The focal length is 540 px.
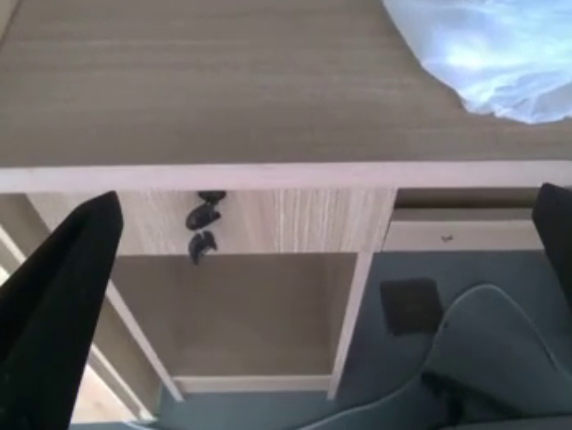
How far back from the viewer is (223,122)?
0.366 m

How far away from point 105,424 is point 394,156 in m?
0.745

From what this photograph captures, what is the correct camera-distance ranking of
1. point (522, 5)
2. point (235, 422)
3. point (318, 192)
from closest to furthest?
1. point (522, 5)
2. point (318, 192)
3. point (235, 422)

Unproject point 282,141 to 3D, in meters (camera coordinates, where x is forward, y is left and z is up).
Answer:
(0.357, 0.003, 0.047)

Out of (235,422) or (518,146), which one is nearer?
(518,146)

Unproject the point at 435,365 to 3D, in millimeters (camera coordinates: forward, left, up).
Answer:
(931, -253, -258)

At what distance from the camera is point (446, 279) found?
102.5cm

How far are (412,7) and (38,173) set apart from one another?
267 millimetres

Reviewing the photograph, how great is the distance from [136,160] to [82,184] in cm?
4.2

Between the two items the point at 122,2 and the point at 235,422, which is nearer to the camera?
the point at 122,2

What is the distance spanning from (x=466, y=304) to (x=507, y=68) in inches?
28.69

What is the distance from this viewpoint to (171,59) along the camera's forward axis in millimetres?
402

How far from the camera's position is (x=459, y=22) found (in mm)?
337

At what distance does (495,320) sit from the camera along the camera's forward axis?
977 mm

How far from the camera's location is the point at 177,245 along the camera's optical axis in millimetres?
449

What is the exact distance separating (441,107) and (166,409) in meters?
0.716

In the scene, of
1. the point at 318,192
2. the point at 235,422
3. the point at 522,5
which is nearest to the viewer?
the point at 522,5

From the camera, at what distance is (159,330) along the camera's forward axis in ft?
2.392

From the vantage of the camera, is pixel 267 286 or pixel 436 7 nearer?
pixel 436 7

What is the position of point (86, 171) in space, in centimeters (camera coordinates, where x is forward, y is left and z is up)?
(34.6, 12.9, 2.7)

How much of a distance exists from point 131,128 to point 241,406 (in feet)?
2.133

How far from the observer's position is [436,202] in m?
0.443

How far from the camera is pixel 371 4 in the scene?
1.457ft
